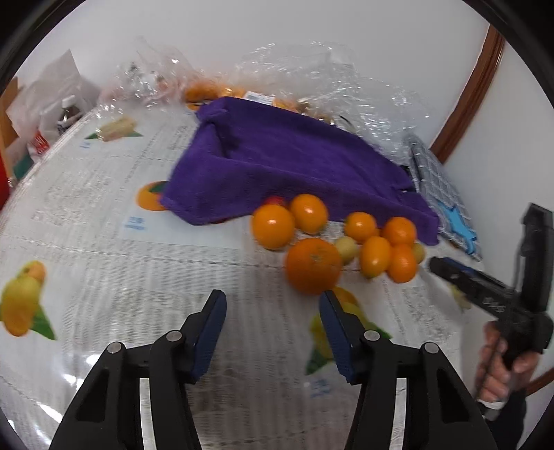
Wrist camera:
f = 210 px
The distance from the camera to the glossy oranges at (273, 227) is 148 mm.
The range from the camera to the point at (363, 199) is 203 mm.
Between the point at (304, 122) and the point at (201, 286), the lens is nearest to the point at (201, 286).
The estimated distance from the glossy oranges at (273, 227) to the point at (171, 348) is 103 mm.
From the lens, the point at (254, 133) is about 280 mm away.
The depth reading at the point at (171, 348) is 65 mm.
